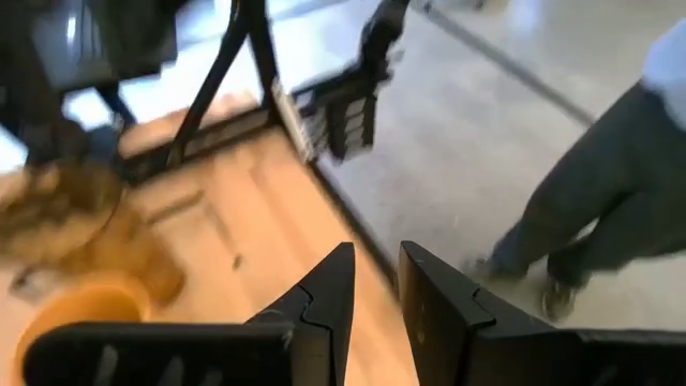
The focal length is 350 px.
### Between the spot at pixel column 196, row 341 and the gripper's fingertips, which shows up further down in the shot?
the spot at pixel column 196, row 341

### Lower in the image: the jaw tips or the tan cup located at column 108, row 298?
the tan cup located at column 108, row 298

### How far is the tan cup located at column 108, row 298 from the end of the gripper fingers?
25.5 centimeters

